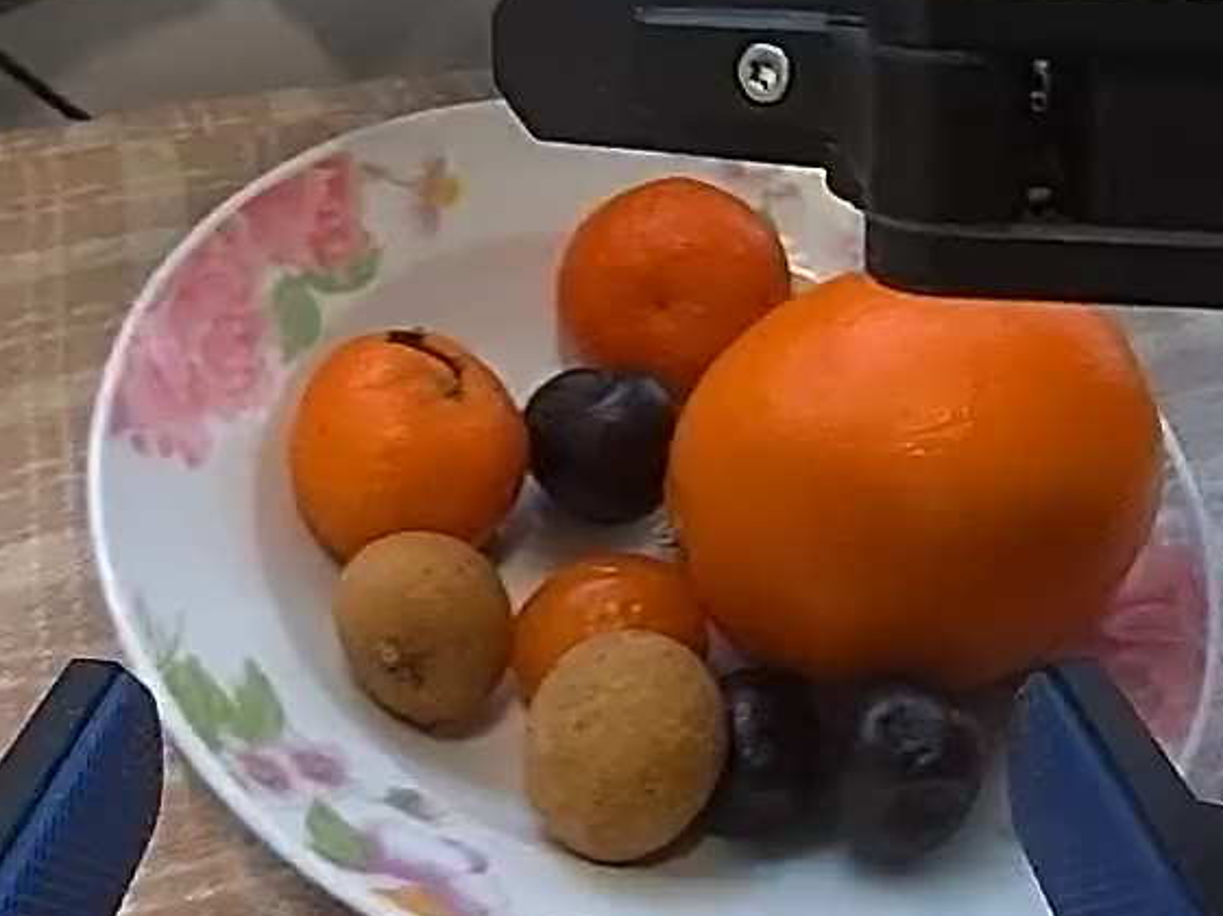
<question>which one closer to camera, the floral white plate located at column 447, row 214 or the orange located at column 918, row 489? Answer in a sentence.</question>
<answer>Of the two, the floral white plate located at column 447, row 214 and the orange located at column 918, row 489, the one nearest the camera is the orange.</answer>
